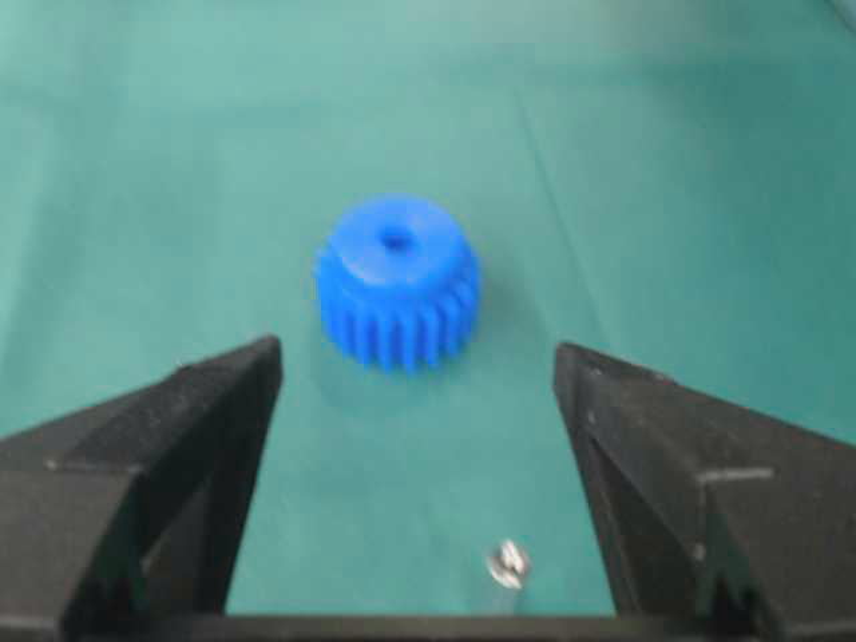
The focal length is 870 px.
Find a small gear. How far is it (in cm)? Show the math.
Position in the image: (396, 266)
Edge pixels: (387, 197), (408, 369)
Size in the image = sqrt((408 - 387)^2 + (369 - 197)^2) = 173 px
Physical size ≈ 7.0 cm
Distance = focal length * physical size / size in the image = 870 * 7.0 / 173 = 35.2 cm
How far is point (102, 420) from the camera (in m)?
0.106
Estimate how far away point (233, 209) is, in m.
0.405
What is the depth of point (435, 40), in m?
0.498
